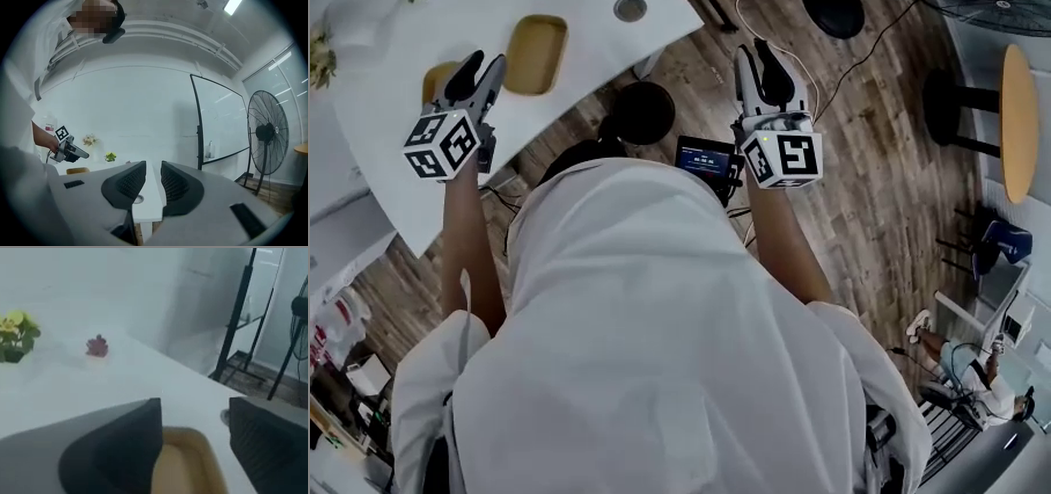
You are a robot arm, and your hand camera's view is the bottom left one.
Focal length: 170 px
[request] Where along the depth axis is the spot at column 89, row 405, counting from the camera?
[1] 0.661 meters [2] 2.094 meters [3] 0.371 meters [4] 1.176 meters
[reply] [3]
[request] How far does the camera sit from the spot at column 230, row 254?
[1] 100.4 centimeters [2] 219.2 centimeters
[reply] [1]
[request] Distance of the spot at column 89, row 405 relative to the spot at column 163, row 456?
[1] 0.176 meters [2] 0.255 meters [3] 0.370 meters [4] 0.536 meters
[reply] [1]
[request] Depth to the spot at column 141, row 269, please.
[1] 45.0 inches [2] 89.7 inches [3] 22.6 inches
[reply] [3]
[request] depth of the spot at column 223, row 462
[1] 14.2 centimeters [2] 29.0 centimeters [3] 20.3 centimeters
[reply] [2]
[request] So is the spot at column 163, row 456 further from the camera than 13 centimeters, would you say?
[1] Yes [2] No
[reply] [1]
